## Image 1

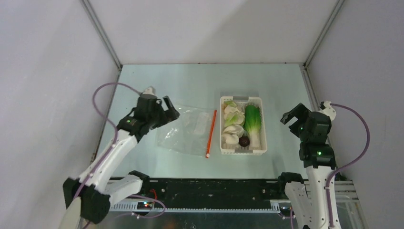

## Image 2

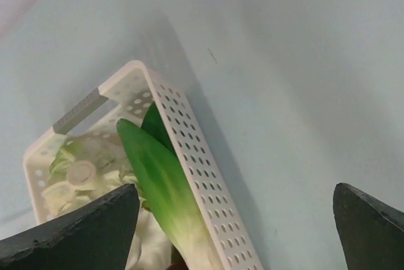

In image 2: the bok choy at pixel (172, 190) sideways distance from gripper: Left: 2.4 inches.
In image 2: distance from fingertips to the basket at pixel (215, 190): 7.4 inches.
